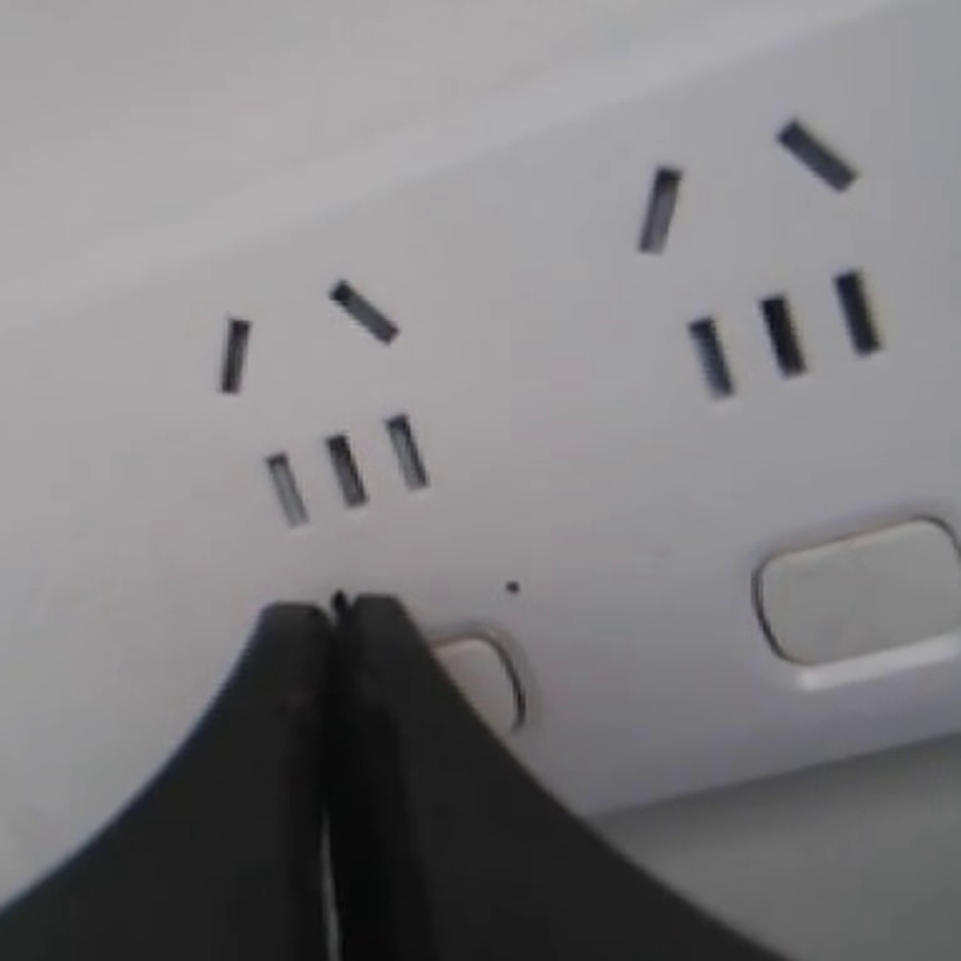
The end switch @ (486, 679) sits 0.020m from the gripper's fingertips.
